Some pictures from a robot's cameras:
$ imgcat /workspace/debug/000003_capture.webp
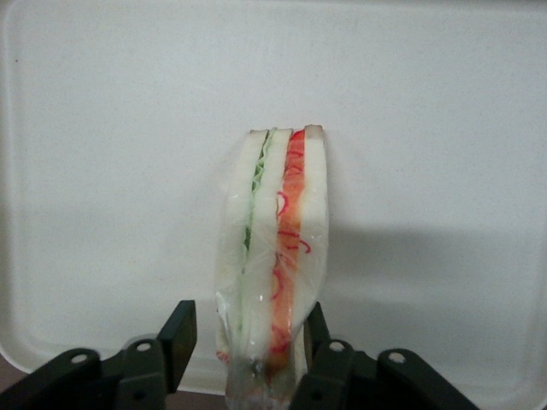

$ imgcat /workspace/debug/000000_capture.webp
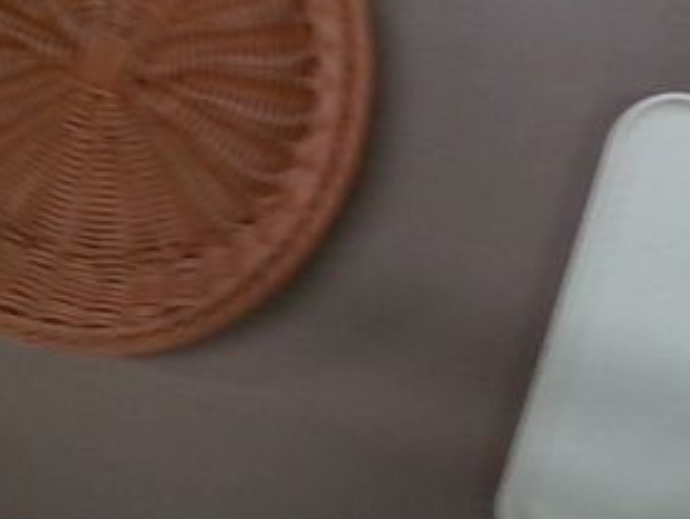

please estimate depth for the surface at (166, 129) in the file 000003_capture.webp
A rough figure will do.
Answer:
About 22 centimetres.
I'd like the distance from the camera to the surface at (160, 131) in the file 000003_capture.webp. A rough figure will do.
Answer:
About 22 centimetres.
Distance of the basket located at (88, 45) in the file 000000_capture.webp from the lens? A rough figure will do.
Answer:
About 53 centimetres.
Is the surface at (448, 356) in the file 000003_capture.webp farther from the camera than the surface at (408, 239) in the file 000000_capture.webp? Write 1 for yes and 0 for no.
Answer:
0
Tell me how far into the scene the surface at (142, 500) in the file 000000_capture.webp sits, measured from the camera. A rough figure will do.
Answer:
About 57 centimetres.
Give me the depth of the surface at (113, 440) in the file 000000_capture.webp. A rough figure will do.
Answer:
About 57 centimetres.
